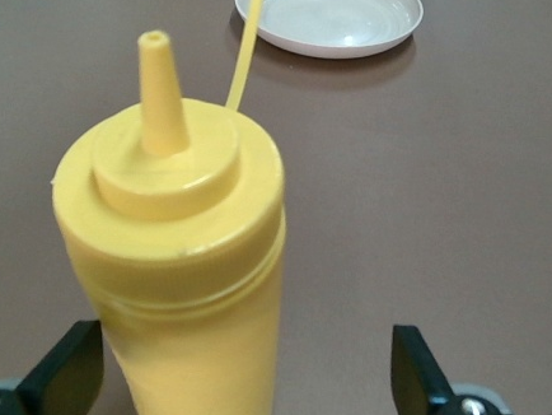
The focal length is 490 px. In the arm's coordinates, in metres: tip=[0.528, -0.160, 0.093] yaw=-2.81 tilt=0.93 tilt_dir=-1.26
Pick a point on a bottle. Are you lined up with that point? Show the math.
Bottle: pixel (181, 270)
Where the gripper would land if it went straight down: (251, 335)
Gap right in the image ≈ -0.015 m
Gap up in the image ≈ -0.013 m (measured in the arm's xy plane; from this camera angle, the point appears above the landing spot)
Image right, in the arm's axes = (cos(yaw), sin(yaw)) = (cos(-2.81), sin(-2.81)) = (-0.946, -0.326)
Image up, in the arm's axes = (-sin(yaw), cos(yaw)) = (0.326, -0.946)
Move = gap right × image right + gap up × image up = -0.015 × (-0.946, -0.326) + (-0.013) × (0.326, -0.946) = (0.010, 0.017) m
Goal = tip + move = (0.528, -0.160) + (0.010, 0.017) = (0.538, -0.143) m
Length of the move = √(0.010² + 0.017²) = 0.01972 m
Lined up (within 0.02 m)? 0.01972 < 0.02, so yes
